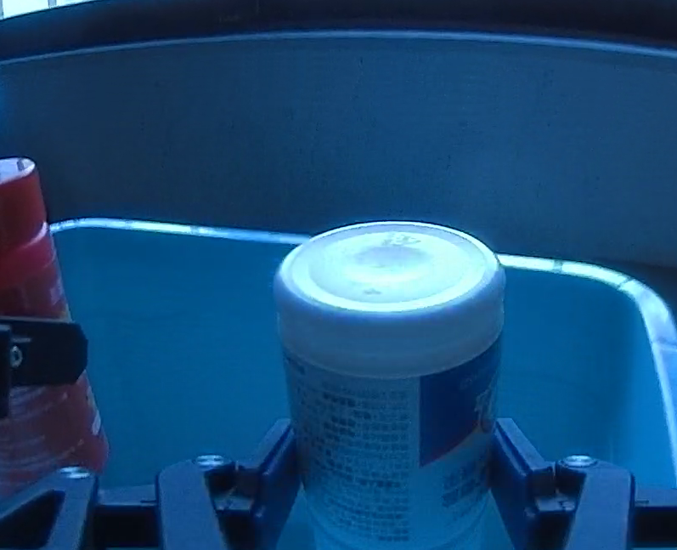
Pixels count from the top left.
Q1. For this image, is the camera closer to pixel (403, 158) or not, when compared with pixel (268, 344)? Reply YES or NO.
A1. NO

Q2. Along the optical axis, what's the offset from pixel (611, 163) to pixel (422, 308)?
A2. -21.0 inches

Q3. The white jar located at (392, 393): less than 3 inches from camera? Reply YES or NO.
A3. NO

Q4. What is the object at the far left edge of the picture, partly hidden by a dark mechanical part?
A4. A red cylindrical container

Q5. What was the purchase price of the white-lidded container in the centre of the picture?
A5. The purchase price of the white-lidded container cannot be determined from the photo.

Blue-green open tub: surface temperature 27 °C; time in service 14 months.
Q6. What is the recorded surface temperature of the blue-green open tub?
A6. The recorded surface temperature of the blue-green open tub is 27 °C.

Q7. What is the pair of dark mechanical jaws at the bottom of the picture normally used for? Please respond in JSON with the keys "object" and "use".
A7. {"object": "gripper jaws", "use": "grasping and holding objects"}

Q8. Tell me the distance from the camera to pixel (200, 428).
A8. 13.5 inches

